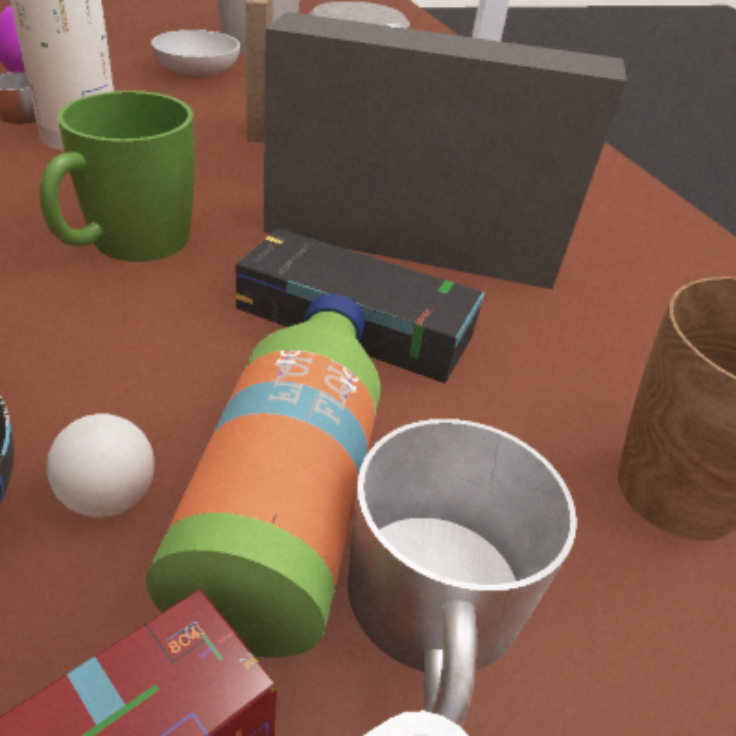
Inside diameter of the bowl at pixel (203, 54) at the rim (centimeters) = 8.3
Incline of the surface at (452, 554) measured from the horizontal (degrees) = 0
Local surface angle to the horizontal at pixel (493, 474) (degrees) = 88
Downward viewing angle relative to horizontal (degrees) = 40
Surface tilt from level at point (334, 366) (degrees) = 22
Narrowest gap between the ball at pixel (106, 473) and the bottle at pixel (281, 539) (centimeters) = 2.3
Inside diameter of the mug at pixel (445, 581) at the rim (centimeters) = 7.0
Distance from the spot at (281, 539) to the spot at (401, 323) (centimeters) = 17.3
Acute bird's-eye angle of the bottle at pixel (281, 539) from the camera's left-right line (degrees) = 81
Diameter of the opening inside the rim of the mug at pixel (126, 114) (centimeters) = 7.2
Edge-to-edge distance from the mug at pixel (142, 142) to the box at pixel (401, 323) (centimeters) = 6.1
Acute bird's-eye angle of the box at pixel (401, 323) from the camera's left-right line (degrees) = 24
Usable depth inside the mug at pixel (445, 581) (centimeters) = 5.6
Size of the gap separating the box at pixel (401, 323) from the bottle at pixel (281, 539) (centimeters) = 1.3
